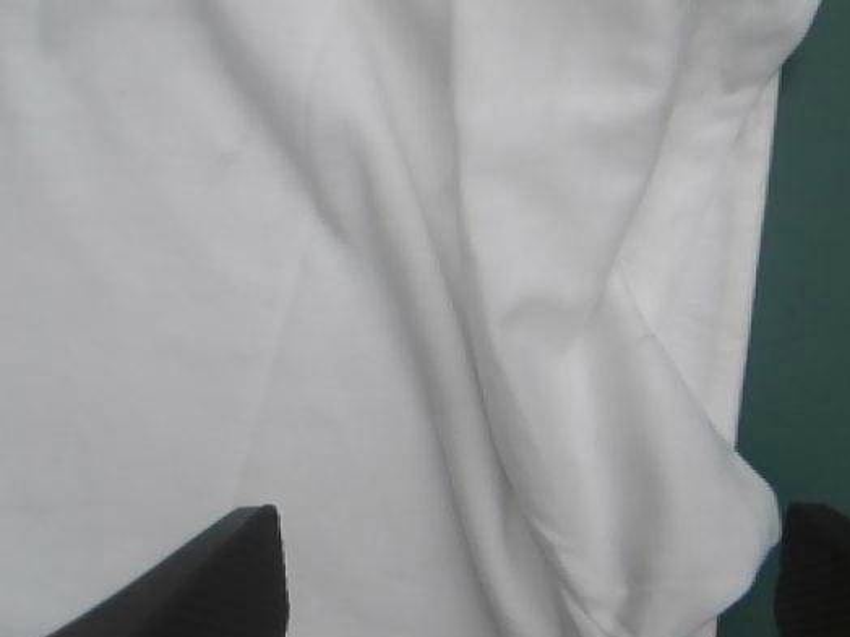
Operator: I need to line up with the T-shirt at x=244, y=243. How far sideways (cm)?
Robot: 8.9 cm to the left to line up with the T-shirt at x=244, y=243.
Operator: How far ahead of your fingertips is the T-shirt at x=244, y=243, counting only the way the gripper faces (cm)?
Robot: I'd say 14.9 cm.
